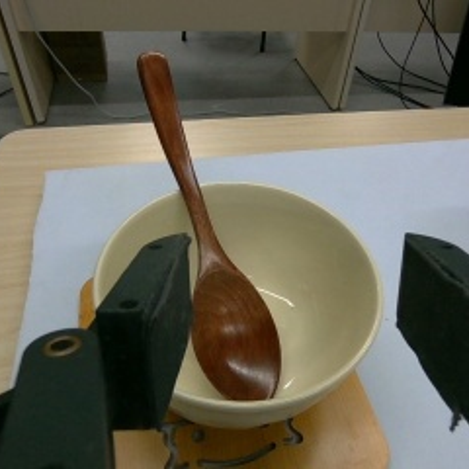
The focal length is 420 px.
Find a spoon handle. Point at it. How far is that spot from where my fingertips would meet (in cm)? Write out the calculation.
Where the fingertips would meet: pixel (299, 259), depth ≈ 11.2 cm
Spoon handle: pixel (153, 67), depth ≈ 21.5 cm
Ahead = object depth - fingertip depth = 21.5 - 11.2 = 10.3 cm
Right of the fingertips ≈ -6.5 cm
Down from the fingertips ≈ -9.2 cm
Straight-line distance = √(ahead² + right² + down²) = √(10.3² + (-6.5)² + (-9.2)²) = 15.3 cm
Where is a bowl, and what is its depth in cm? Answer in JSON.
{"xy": [299, 255], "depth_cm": 22.8}
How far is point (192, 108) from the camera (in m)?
1.74
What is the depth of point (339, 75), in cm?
173.8
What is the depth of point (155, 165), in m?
0.34
